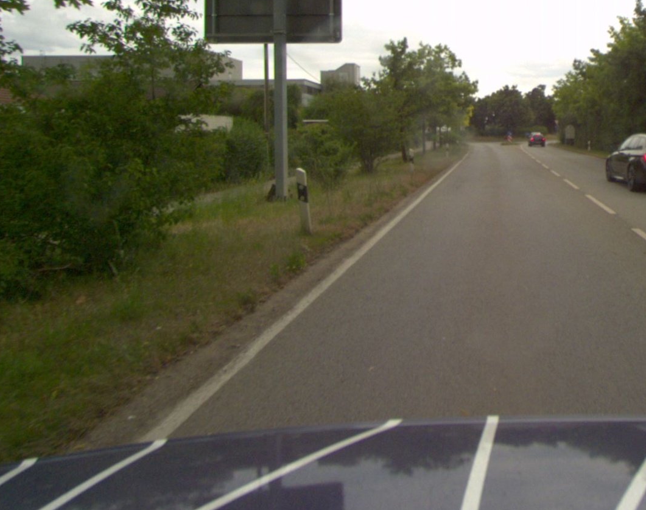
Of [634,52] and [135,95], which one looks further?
[634,52]

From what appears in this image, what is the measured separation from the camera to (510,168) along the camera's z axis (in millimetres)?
22503

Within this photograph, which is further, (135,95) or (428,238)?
(428,238)

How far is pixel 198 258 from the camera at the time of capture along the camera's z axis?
26.5ft

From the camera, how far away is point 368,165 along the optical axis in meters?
21.3

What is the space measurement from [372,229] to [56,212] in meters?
4.78

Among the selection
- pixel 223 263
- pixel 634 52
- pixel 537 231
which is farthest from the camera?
pixel 634 52

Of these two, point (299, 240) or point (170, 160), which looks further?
point (299, 240)

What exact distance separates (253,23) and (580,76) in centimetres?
4184

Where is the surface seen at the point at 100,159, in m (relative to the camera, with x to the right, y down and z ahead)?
(-2.16, -1.04, 6.56)

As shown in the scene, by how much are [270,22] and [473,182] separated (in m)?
8.03

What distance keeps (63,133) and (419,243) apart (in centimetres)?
457

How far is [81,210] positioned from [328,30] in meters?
9.13

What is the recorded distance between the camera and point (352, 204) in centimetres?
1159

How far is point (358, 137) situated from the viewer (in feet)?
70.3

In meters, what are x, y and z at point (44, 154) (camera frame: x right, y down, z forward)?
(-2.57, -1.05, 6.39)

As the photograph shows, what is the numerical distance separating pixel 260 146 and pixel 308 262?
16.4 metres

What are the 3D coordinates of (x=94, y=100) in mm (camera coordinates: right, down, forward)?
(-2392, -1751, 6912)

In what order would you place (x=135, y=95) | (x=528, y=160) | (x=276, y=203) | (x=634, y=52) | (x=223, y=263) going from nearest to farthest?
(x=135, y=95), (x=223, y=263), (x=276, y=203), (x=634, y=52), (x=528, y=160)

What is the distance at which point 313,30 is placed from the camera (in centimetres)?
1352

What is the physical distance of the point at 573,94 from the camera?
48.6 meters

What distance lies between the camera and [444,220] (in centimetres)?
1065

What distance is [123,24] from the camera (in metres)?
6.50
